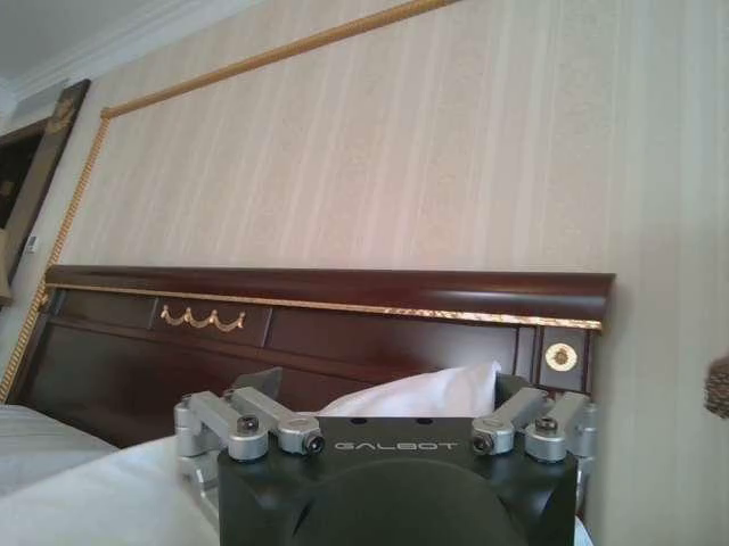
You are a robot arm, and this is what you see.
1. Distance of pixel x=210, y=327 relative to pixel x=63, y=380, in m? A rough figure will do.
Best guess: 0.71 m.
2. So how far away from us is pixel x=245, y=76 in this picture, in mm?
It's about 1474 mm away.
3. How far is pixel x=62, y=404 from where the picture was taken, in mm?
1397 mm.
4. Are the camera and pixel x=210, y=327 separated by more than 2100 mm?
no
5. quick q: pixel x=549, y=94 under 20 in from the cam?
no
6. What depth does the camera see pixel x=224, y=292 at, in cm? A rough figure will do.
Around 110 cm.
